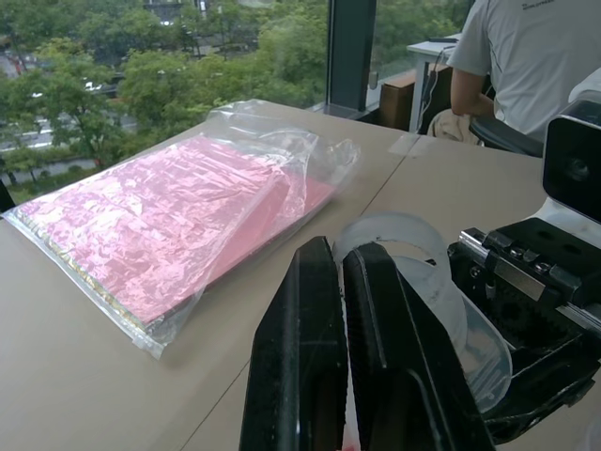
Camera distance of the surface at 127,230?
Answer:
0.404 meters
The surface at 201,150 nearer to the lens than the surface at 133,291?
Answer:
No
How far back from the lens is the surface at 68,327?
Answer:
0.321 meters
